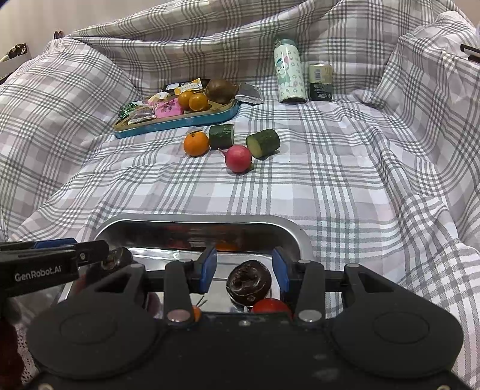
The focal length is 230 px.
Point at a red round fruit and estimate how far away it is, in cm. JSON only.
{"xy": [238, 158], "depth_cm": 28.4}
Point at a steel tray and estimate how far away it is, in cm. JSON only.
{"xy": [195, 219], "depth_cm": 23.1}
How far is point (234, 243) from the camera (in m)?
0.228
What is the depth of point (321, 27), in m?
0.408
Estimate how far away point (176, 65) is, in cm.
53.6
